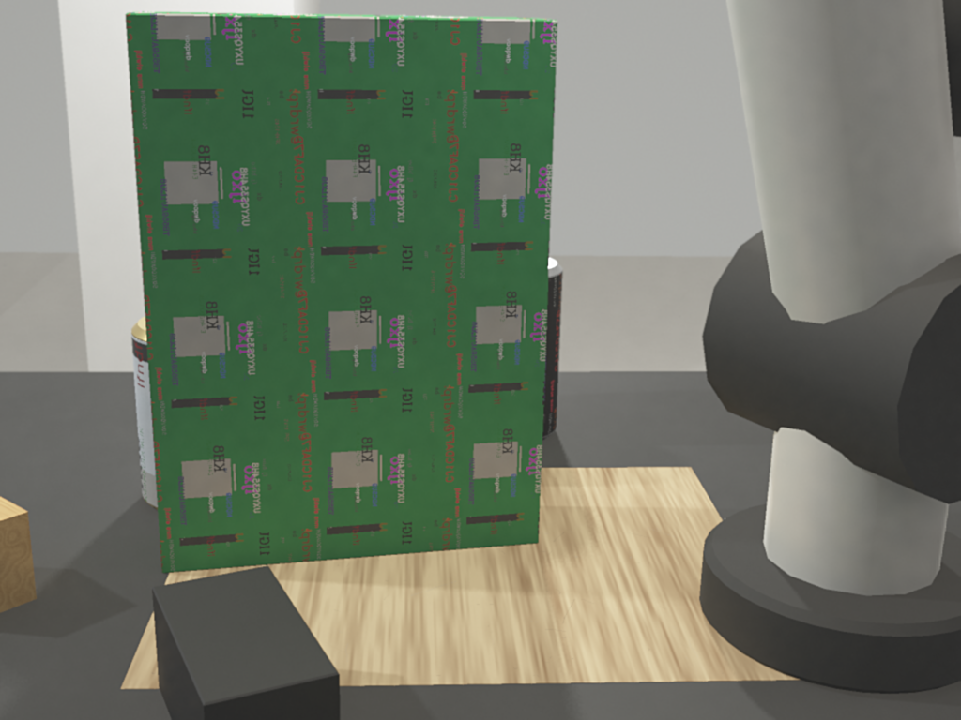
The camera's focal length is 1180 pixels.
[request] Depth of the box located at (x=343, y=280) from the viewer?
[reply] about 596 mm
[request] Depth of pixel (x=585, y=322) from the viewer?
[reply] about 4144 mm
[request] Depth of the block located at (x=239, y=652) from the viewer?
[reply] about 455 mm
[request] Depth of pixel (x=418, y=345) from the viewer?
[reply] about 614 mm
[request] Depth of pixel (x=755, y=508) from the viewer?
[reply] about 630 mm
